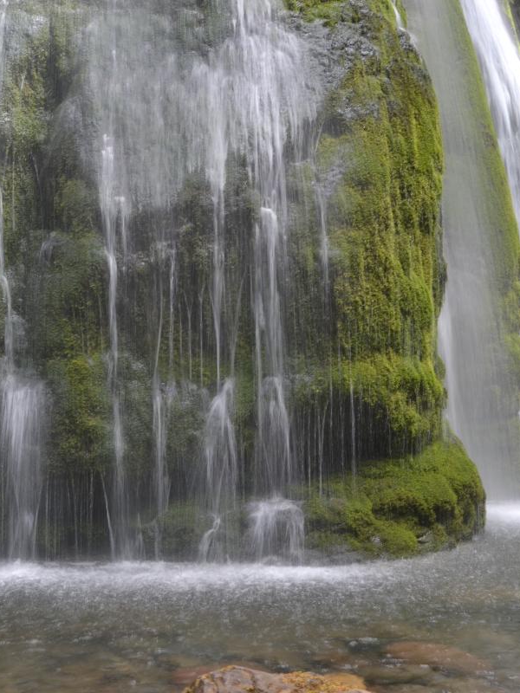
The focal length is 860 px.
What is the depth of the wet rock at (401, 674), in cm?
368.2
